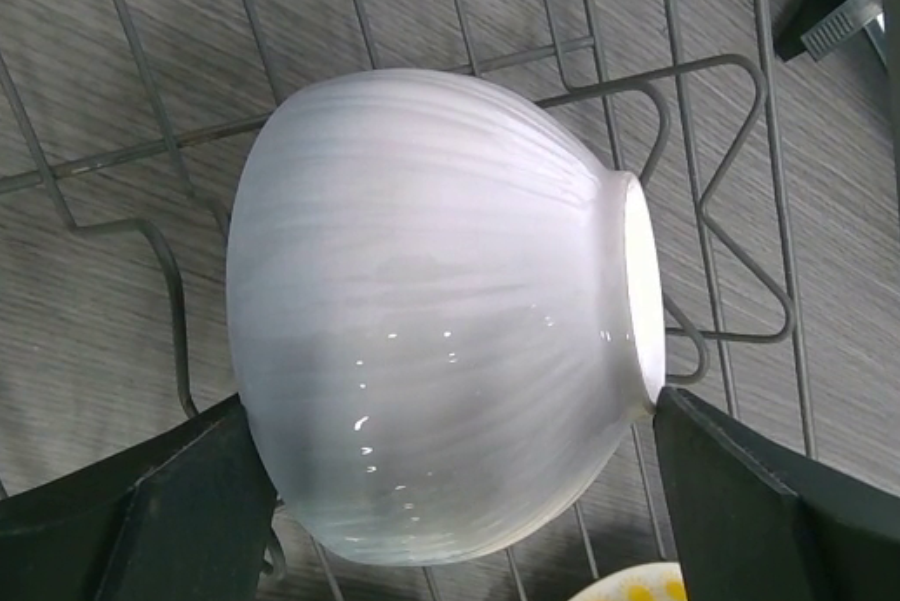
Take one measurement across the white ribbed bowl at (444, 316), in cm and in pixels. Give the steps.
True size ≈ 9.5 cm
Edges: (423, 72), (467, 557)
Size in pixels = √((467 - 423)² + (557 - 72)²) = 487 px
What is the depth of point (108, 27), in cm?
18.7
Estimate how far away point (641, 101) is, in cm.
25.7
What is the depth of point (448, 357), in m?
0.117
